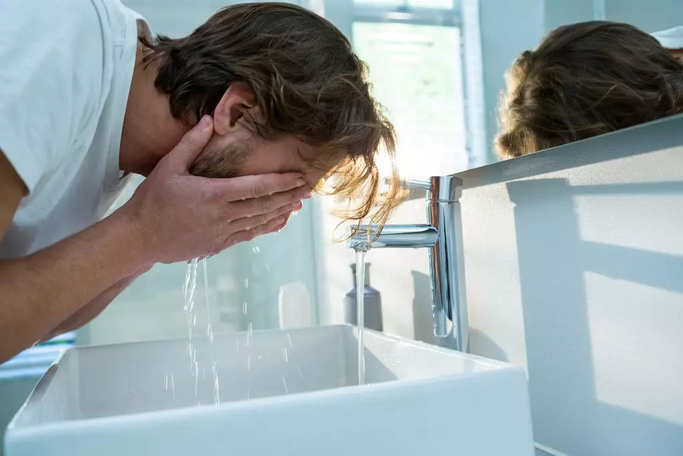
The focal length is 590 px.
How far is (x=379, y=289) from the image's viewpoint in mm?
1351

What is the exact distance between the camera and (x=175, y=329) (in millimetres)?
1657

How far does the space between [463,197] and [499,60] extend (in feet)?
0.75

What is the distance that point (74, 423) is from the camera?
44cm

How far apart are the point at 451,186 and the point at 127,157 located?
1.59 ft

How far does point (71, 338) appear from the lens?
2.00 meters

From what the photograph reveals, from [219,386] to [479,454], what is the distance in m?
0.52

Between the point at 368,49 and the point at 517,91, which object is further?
the point at 368,49

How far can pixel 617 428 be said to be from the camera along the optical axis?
70cm

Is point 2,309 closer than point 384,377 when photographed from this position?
Yes

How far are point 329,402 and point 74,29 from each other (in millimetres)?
482

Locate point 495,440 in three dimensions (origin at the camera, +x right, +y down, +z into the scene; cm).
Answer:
(14, 19, 53)

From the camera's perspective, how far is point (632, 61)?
669 mm

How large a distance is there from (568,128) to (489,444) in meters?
0.41

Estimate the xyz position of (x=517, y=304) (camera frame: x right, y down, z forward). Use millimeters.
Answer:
(257, 111, 863)

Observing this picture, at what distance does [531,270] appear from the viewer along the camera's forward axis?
0.84m

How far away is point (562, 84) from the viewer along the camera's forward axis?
0.74 metres

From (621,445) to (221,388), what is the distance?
574mm

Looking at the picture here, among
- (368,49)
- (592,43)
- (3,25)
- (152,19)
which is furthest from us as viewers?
(152,19)

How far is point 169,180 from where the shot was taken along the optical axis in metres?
0.77

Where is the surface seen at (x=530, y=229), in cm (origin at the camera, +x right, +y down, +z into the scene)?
(27, 0, 84)

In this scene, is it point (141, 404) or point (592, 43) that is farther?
point (141, 404)

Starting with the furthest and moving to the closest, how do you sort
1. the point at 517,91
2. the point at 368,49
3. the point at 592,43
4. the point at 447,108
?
the point at 368,49 → the point at 447,108 → the point at 517,91 → the point at 592,43
